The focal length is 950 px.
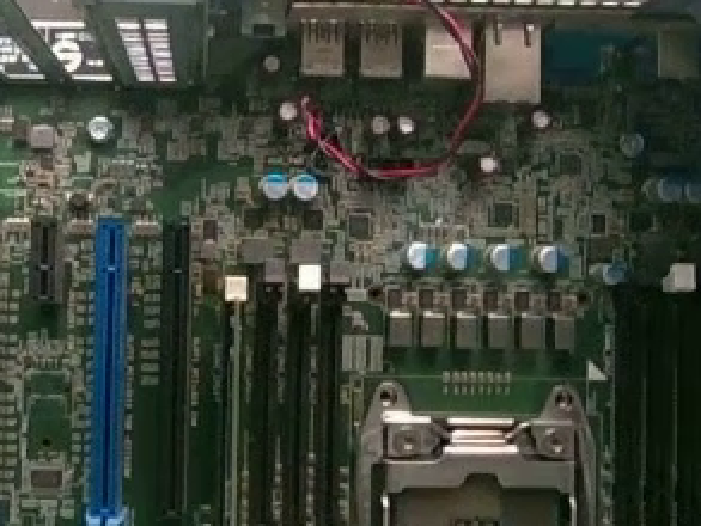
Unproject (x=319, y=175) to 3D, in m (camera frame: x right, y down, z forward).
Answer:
(-0.010, -0.028, 0.302)

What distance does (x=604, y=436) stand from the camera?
0.317 metres

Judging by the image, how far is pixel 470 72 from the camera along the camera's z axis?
280 mm

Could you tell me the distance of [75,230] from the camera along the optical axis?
0.290 m

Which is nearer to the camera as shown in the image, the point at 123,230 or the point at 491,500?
the point at 123,230

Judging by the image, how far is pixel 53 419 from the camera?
0.950 ft

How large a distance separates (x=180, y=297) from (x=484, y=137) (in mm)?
110

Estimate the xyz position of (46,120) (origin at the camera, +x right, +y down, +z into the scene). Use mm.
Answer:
(-97, -45, 289)

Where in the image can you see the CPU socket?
(474, 510)

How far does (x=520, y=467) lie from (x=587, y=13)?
0.138m

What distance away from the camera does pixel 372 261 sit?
12.01 inches

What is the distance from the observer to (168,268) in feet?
0.943

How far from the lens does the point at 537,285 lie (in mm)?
313

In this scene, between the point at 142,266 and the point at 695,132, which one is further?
the point at 695,132

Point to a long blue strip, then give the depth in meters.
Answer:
(108, 367), 0.284 meters

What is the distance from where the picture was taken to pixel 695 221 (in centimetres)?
32.2

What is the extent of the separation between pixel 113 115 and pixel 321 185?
7.0 centimetres

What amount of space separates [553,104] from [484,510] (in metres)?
0.131
